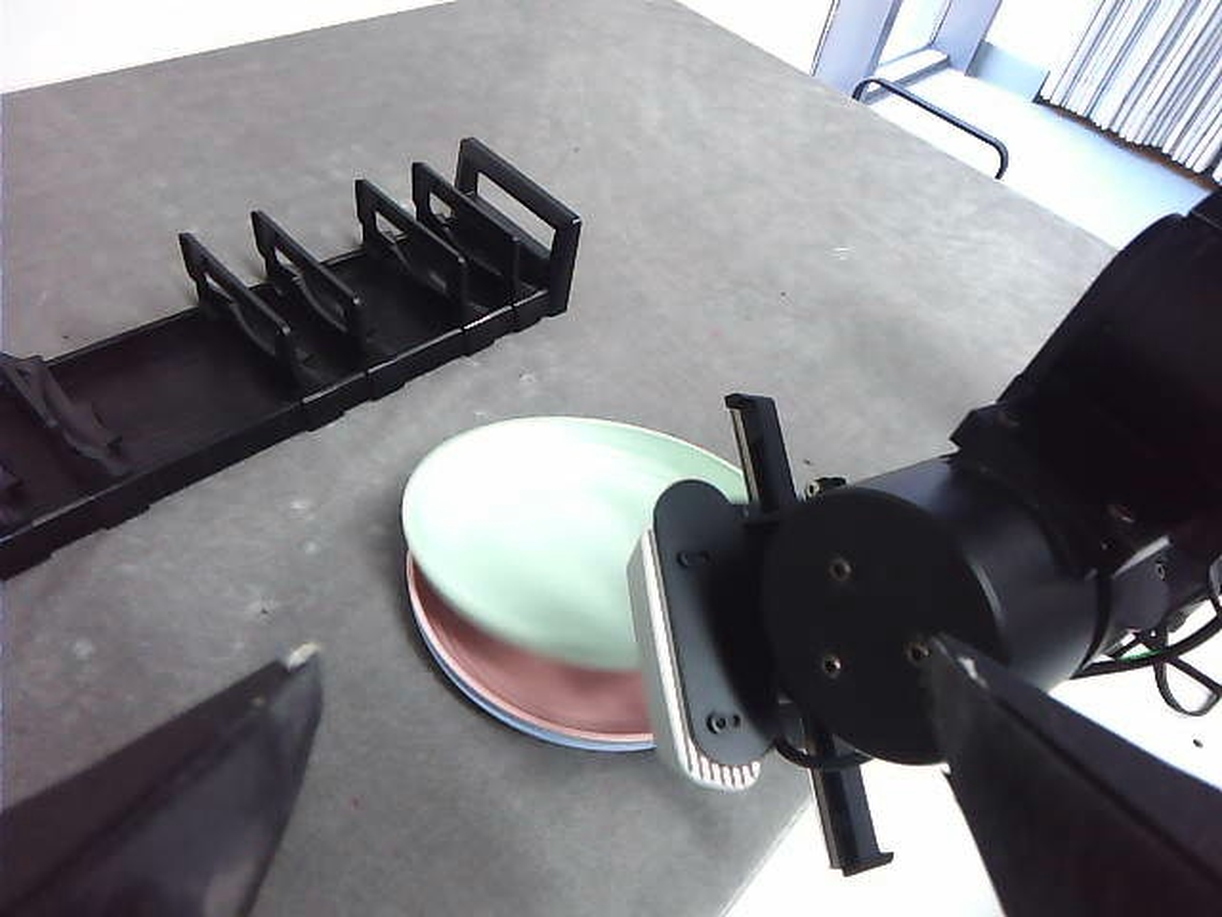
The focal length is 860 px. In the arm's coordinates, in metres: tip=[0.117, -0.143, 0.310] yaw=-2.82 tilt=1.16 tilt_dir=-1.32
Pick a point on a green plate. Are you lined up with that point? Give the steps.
Green plate: pixel (545, 526)
Going straight down, the gripper lands: below the image
Gap right in the image ≈ -0.005 m
Gap up in the image ≈ 0.250 m
Image right, in the arm's axes = (cos(yaw), sin(yaw)) = (cos(-2.82), sin(-2.82)) = (-0.949, -0.316)
Image up, in the arm's axes = (-sin(yaw), cos(yaw)) = (0.316, -0.949)
Move = gap right × image right + gap up × image up = -0.005 × (-0.949, -0.316) + 0.250 × (0.316, -0.949) = (0.084, -0.236) m
New position = tip + move = (0.117, -0.143) + (0.084, -0.236) = (0.201, -0.379) m
Length of the move = √(0.084² + (-0.236)²) = 0.251 m
Lined up (within 0.02 m)? 0.251 ≥ 0.02, so no
